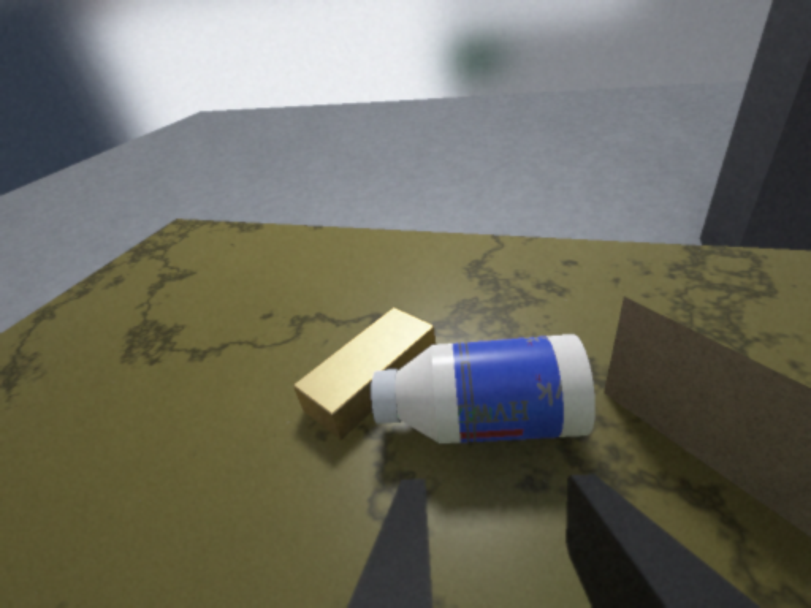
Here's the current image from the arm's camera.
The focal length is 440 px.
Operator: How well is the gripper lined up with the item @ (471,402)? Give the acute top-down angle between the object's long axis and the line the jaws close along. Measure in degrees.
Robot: 2°
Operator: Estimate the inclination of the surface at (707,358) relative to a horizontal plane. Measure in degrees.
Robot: 90°
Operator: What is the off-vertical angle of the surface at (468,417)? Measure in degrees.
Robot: 20°
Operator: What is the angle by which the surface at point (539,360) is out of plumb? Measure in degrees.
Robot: 78°
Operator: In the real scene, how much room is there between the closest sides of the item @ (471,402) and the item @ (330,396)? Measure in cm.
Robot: 0.4 cm
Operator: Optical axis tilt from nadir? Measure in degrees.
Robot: 53°
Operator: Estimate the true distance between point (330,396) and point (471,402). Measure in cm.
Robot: 8.8 cm
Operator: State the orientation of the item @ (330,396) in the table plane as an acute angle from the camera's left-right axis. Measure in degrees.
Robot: 48°
